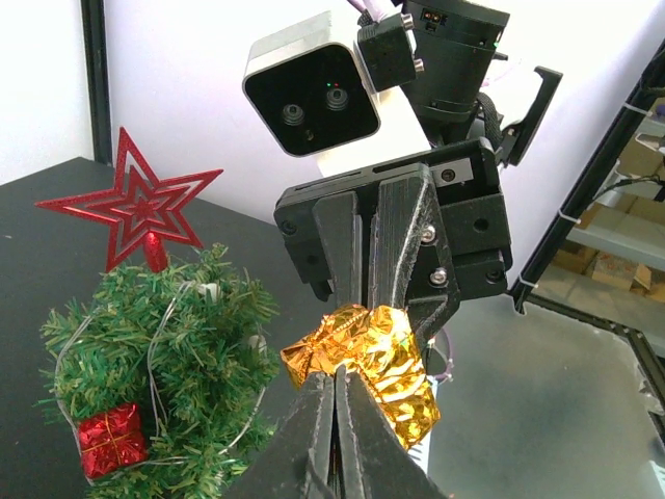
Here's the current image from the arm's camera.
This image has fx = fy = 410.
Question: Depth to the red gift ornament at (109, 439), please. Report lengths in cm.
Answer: ~24.4 cm

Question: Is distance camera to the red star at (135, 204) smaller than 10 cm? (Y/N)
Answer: N

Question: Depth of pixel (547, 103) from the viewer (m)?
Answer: ~0.460 m

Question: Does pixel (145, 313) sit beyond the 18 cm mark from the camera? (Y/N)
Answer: Y

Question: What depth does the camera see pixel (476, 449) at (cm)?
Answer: ~54.9 cm

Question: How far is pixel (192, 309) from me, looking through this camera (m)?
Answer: ~0.284 m

